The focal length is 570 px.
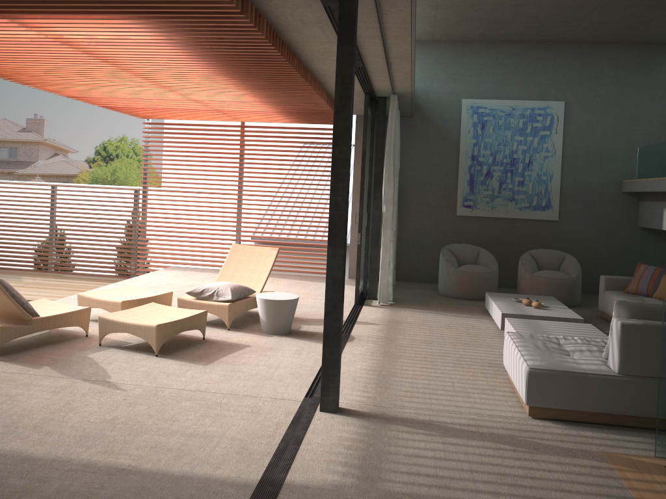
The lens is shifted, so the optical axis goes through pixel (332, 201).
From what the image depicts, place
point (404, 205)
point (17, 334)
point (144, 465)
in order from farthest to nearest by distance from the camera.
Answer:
point (404, 205) → point (17, 334) → point (144, 465)

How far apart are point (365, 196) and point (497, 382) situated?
4.13 m

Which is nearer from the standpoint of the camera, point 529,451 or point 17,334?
point 529,451

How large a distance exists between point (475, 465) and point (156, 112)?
811cm

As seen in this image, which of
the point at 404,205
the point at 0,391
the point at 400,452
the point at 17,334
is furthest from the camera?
the point at 404,205

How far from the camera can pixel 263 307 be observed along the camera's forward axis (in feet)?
20.1

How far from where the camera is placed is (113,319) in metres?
5.33

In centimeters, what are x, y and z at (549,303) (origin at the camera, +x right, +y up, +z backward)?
(277, -130, -736)

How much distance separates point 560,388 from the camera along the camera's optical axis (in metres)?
3.99

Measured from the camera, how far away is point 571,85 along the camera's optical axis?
987cm

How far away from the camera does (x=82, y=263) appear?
50.6 feet

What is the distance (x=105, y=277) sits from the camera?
11.1 m

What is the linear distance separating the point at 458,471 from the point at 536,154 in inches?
300

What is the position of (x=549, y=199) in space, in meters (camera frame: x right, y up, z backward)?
(3.74, 0.04, -9.91)

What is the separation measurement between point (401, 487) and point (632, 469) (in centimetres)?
143

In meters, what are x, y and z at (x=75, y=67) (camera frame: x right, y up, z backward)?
(-2.81, 1.46, -6.27)

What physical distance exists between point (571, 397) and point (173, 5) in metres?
3.84

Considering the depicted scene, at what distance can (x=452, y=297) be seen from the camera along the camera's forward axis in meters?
8.82

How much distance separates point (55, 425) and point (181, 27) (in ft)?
9.67

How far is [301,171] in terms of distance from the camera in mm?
17108

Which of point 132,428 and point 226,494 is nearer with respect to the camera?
point 226,494

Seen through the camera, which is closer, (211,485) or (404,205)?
(211,485)

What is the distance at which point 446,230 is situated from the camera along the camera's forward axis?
1018 centimetres
